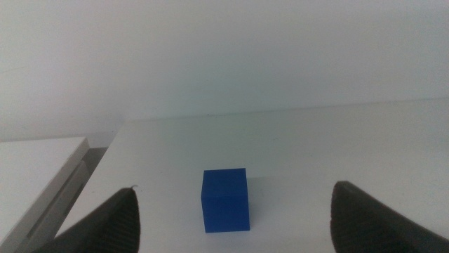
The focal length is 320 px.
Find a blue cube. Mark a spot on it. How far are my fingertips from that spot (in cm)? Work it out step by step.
Where the fingertips would meet: at (234, 209), depth ≈ 11.9 cm
Blue cube: at (226, 200), depth ≈ 33.8 cm
Forward = object depth - fingertip depth = 33.8 - 11.9 = 21.9 cm
Right of the fingertips ≈ -0.2 cm
Down from the fingertips ≈ 4.7 cm
Total distance = √(forward² + right² + down²) = √(21.9² + (-0.2)² + 4.7²) = 22.4 cm
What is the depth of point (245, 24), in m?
0.558
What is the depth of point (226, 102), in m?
0.625
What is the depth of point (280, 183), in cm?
42.8
